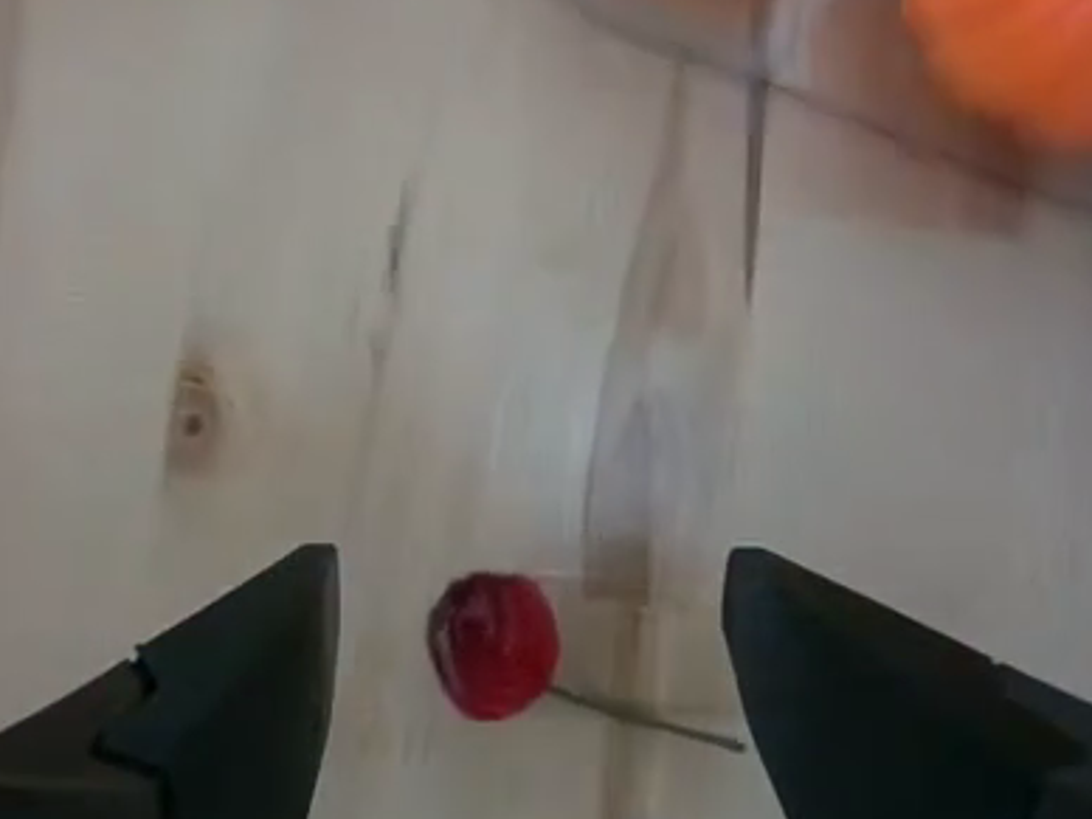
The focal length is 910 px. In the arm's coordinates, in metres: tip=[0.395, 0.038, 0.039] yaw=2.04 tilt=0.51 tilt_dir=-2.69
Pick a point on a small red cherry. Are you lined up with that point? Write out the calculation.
Small red cherry: pixel (499, 645)
Spot straight below the gripper: (525, 583)
Offset right in the image ≈ -0.004 m
Offset up in the image ≈ -0.008 m
Image right, in the arm's axes = (cos(yaw), sin(yaw)) = (cos(2.04), sin(2.04)) = (-0.452, 0.892)
Image up, in the arm's axes = (-sin(yaw), cos(yaw)) = (-0.892, -0.452)
Move = offset right × image right + offset up × image up = -0.004 × (-0.452, 0.892) + (-0.008) × (-0.892, -0.452) = (0.009, 0.000) m
Target = tip + move = (0.395, 0.038) + (0.009, 0.000) = (0.404, 0.038) m
Length of the move = √(0.009² + 0.000²) = 0.009 m
Lined up (within 0.02 m)? 0.009 < 0.02, so yes
